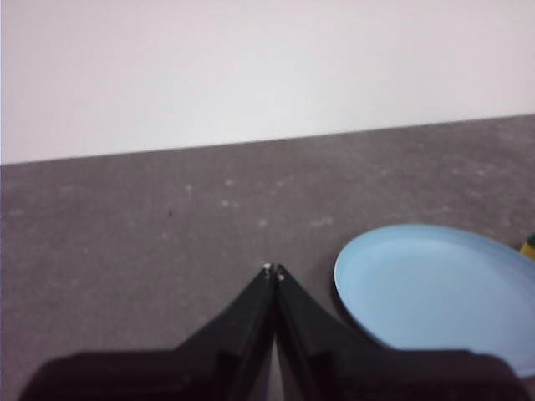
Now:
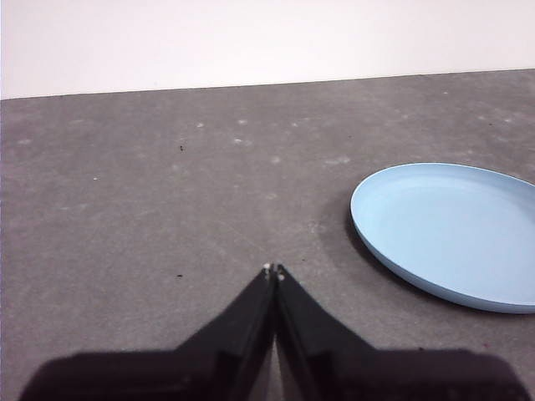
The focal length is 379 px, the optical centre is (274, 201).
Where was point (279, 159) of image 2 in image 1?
[266, 223]
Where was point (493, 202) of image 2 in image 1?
[469, 263]
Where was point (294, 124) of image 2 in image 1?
[279, 184]
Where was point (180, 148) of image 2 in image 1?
[170, 213]
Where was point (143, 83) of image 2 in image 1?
[133, 145]
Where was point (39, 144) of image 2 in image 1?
[31, 215]
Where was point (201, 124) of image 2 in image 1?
[189, 187]
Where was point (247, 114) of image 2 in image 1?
[233, 174]
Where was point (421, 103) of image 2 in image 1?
[399, 157]
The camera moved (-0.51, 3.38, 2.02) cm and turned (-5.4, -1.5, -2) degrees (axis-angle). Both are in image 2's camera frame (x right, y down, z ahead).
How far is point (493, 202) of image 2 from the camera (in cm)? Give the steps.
Same point in image 1: (469, 263)
Lens distortion: small
Corrected for the turn = (469, 263) rotated by (5.4, 1.5, 2) degrees = (478, 234)
Shift in y = 234 − 202 = 32 px
Pixels from centre = 234 − 201 = 33 px
Depth = (focal length × move down − pixels from centre × move ahead) / shift = (379 × 3.38 − 33 × 2.02) / 32 = (1281.02 − 66.66) / 32 = 1214.36 / 32 = 37.9 cm
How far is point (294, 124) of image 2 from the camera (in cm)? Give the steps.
Same point in image 1: (279, 184)
Lens distortion: small
Corrected for the turn = (279, 184) rotated by (5.4, 1.5, 2) degrees = (290, 148)
Shift in y = 148 − 124 = 24 px
Pixels from centre = 148 − 201 = -53 px
Depth = (focal length × move down − pixels from centre × move ahead) / shift = (379 × 3.38 − (-53) × 2.02) / 24 = (1281.02 − (-107.06)) / 24 = 1388.08 / 24 = 57.8 cm
